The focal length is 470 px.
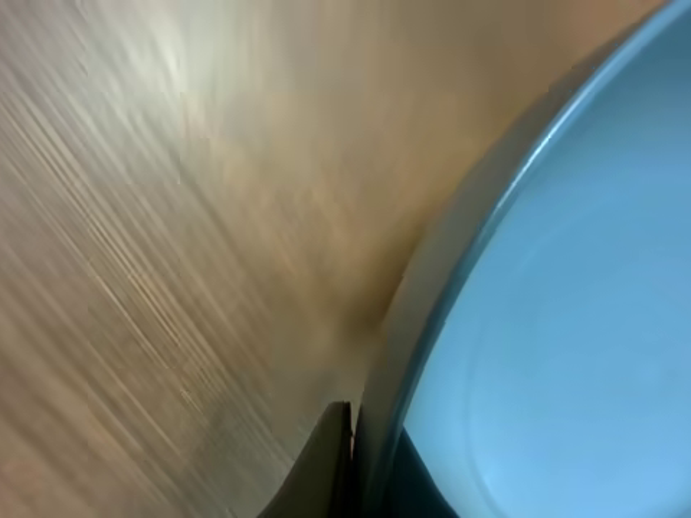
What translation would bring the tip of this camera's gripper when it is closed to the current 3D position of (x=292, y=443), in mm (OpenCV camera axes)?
(-25, 43, 101)

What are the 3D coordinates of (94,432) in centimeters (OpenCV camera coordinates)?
(-9.3, 6.4, 17.6)

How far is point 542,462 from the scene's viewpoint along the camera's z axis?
0.135 m

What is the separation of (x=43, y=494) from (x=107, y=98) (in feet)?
0.474

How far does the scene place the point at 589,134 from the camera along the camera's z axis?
0.110 metres

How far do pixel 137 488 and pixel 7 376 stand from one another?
2.45 inches

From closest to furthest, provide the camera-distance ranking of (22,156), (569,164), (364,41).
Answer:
(569,164)
(22,156)
(364,41)

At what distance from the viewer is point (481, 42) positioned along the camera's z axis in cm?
20.4

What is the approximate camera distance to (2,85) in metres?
0.160

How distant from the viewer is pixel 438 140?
203 millimetres

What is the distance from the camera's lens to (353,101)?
19.1cm

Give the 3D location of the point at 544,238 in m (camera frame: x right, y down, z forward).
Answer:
(0.051, -0.005, 0.118)

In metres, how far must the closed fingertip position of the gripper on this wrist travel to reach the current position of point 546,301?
0.063

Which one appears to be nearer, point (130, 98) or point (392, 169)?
point (130, 98)

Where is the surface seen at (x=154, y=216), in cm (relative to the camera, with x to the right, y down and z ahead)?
(-7.0, -1.6, 17.5)

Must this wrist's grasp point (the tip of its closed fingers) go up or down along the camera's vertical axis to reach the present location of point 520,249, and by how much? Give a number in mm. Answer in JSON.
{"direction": "up", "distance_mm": 36}

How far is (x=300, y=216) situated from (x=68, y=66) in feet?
0.312

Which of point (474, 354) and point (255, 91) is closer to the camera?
point (474, 354)

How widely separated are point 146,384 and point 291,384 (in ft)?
0.181

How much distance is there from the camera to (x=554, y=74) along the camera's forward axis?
0.215 metres

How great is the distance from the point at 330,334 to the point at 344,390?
0.026 m

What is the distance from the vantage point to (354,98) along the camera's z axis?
191 mm

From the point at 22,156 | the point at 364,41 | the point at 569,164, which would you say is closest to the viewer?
the point at 569,164

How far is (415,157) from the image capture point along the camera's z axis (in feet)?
0.657

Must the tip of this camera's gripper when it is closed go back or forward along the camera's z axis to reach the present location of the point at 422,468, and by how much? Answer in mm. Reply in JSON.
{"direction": "back", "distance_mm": 29}

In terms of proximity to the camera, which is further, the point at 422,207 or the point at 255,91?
the point at 422,207

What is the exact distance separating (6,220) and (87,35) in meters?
0.070
